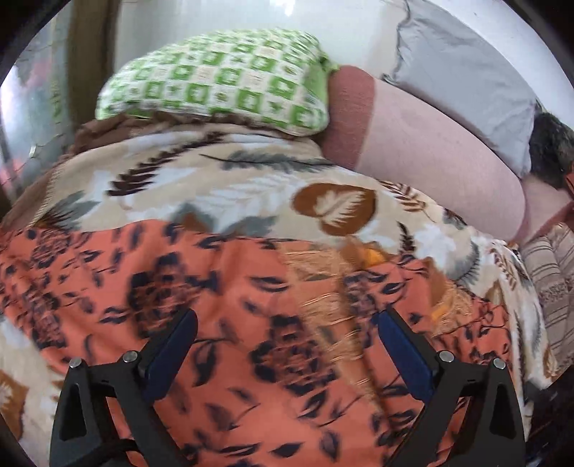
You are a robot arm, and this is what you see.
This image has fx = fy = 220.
Checking: how far is the point at (x=343, y=269) from my camera right now?
22.3cm.
Checking: how far is the point at (x=307, y=165) from my camera right now?
36.7cm.
Checking: how far is the point at (x=229, y=382) from my camera right now?
14.3cm.
Checking: how far is the point at (x=272, y=332) from my camera right now?
17.8cm.
Checking: how far is the point at (x=280, y=233) from my camera right now?
25.9cm.
Checking: how far is the point at (x=414, y=412) from my camera right now?
13.6cm.
What's the z-distance of the point at (x=188, y=365) from the camera?
14.1cm.
How long would a straight line from the point at (x=280, y=233) to the point at (x=188, y=365) be?
17.3cm.
